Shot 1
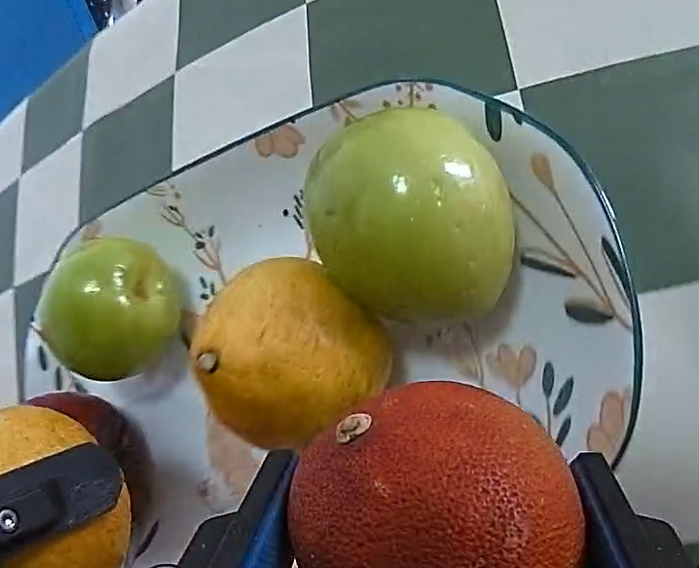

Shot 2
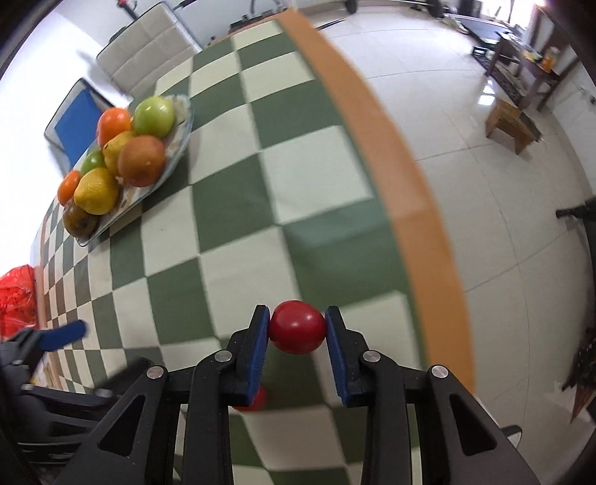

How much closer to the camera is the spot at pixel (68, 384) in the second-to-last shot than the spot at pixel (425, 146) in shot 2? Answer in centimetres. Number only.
57.0

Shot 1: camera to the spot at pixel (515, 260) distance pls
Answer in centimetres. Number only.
17.1

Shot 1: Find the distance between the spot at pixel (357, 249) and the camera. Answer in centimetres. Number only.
14.8

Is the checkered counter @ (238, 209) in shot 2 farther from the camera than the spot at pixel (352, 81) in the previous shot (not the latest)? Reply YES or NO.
NO

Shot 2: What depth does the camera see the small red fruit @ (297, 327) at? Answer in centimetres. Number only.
10.7

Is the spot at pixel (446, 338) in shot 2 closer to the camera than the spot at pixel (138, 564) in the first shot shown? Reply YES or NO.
YES

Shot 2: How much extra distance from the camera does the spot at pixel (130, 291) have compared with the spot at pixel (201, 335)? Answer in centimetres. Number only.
3.0

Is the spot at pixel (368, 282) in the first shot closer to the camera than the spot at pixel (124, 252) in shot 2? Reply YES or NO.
YES

